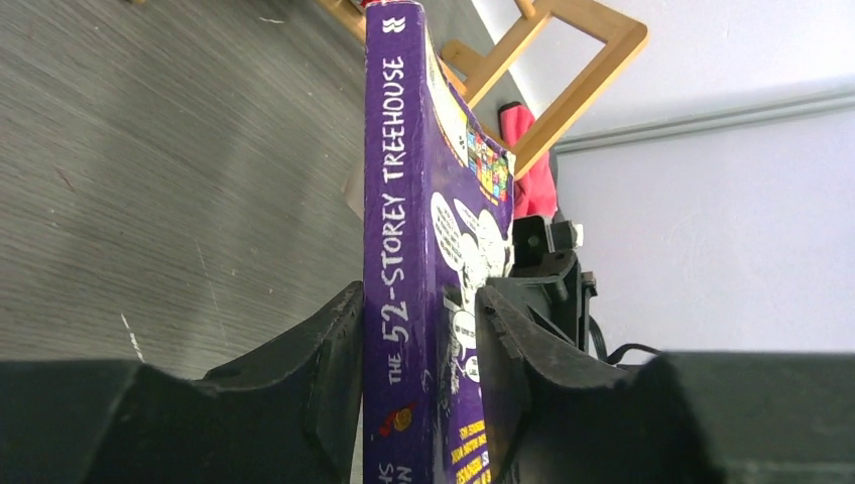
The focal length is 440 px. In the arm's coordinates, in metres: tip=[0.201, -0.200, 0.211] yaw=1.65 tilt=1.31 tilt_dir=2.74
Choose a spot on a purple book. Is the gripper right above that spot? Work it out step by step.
Purple book: at (438, 166)
Going straight down, the gripper lands at: (127, 302)
Error right in the image ≈ 0.003 m
Error up in the image ≈ 0.046 m
Image right, in the arm's axes = (cos(yaw), sin(yaw)) = (cos(1.65), sin(1.65)) = (-0.079, 0.997)
Image up, in the arm's axes = (-sin(yaw), cos(yaw)) = (-0.997, -0.079)
Move = error right × image right + error up × image up = 0.003 × (-0.079, 0.997) + 0.046 × (-0.997, -0.079) = (-0.046, -0.001) m
New position = tip + move = (0.201, -0.200) + (-0.046, -0.001) = (0.155, -0.201) m
Distance to move = √((-0.046)² + (-0.001)²) = 0.046 m
Lined up (within 0.02 m)? 0.046 ≥ 0.02, so no
